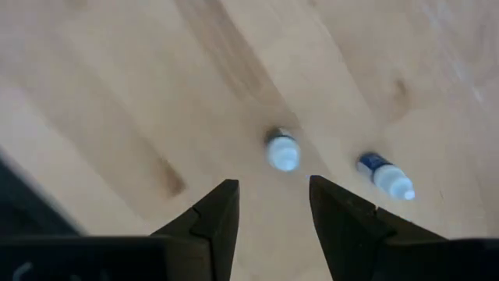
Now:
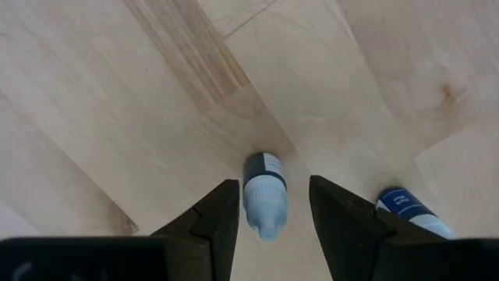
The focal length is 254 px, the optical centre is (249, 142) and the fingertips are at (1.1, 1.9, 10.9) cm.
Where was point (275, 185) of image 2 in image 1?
[289, 144]
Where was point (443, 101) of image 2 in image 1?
[399, 93]
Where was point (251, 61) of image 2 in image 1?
[273, 67]
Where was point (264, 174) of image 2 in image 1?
[282, 136]
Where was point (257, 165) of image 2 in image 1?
[276, 133]
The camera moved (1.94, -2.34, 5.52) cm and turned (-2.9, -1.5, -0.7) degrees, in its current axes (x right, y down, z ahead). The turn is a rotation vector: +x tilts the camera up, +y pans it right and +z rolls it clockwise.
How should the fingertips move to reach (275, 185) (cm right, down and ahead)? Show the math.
Match in image 1: (289, 144)
Lens distortion: small
Without the rotation = (289, 144) rotated by (2.9, 1.5, 0.7) degrees = (296, 132)
Parallax in y = 132 - 185 = -53 px
Pixels from centre = 132 - 142 = -10 px
Depth = (focal length * move down - pixels from centre * move ahead) / parallax = (254 * (-2.34) - (-10) * 5.52) / (-53) = (-594.36 - (-55.2)) / (-53) = -539.16 / (-53) = 10.2 cm
Right of the camera = (x - centre x) * depth / focal length = (275 - 249) * 10.2 / 254 = 1.0 cm
Down from the camera = (y - centre y) * depth / focal length = (185 - 142) * 10.2 / 254 = 1.7 cm
From the fingertips = (right, down, depth) - fingertips = (1.0, 1.7, 10.2) - (1.1, 1.9, 10.9) = (-0.1, -0.2, -0.7) cm
Is that point where the fingertips would close? yes
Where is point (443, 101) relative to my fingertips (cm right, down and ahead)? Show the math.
Match in image 1: (399, 93)
Lens distortion: small
Without the rotation = (399, 93) rotated by (2.9, 1.5, 0.7) degrees = (411, 81)
Parallax in x = 411 - 443 = -32 px
Pixels from centre = 411 - 249 = 162 px
Depth = (focal length * move right - pixels from centre * move ahead) / parallax = (254 * 1.94 - 162 * 5.52) / (-32) = (492.76 - 894.24) / (-32) = -401.48 / (-32) = 12.5 cm
Right of the camera ≈ 9.7 cm
Down from the camera ≈ -2.0 cm
From the fingertips = (right, down, depth) - fingertips = (9.7, -2.0, 12.5) - (1.1, 1.9, 10.9) = (8.6, -3.9, 1.6) cm
Is that point where the fingertips would close? no
